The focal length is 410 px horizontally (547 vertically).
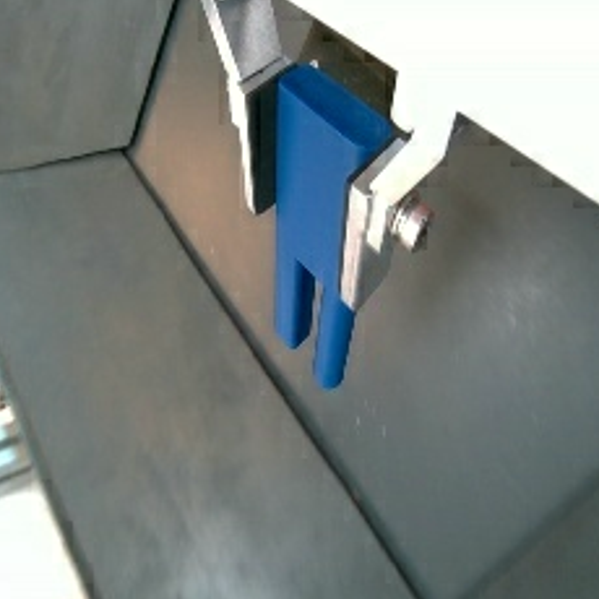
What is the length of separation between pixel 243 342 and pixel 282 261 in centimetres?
24.7

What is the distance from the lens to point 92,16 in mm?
436

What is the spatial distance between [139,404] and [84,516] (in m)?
0.08

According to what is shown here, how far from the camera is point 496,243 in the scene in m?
0.29

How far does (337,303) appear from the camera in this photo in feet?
0.51

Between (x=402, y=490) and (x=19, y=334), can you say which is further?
(x=19, y=334)

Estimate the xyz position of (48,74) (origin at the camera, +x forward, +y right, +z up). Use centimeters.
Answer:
(45.6, -28.4, 19.1)

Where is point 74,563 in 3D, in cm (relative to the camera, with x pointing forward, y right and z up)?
(34.5, -19.7, -17.4)

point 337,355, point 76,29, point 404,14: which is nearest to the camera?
point 404,14

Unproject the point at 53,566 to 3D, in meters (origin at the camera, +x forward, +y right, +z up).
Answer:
(0.410, -0.256, -0.208)

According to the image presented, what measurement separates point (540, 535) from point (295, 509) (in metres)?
0.18

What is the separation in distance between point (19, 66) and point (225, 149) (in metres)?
0.25

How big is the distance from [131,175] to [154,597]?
349 millimetres

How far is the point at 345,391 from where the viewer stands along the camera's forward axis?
359mm

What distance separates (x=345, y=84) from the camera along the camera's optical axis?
0.33 metres

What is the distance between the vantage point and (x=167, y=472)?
14.19 inches

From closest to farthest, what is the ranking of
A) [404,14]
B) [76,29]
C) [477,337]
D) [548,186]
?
[404,14]
[548,186]
[477,337]
[76,29]

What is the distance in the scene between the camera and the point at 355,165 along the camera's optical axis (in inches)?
4.60

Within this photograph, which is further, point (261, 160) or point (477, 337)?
point (477, 337)

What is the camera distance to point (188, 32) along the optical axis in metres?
0.43

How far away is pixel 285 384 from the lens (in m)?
0.39

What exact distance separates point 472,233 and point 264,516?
24.1 cm

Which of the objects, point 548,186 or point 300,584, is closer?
point 548,186
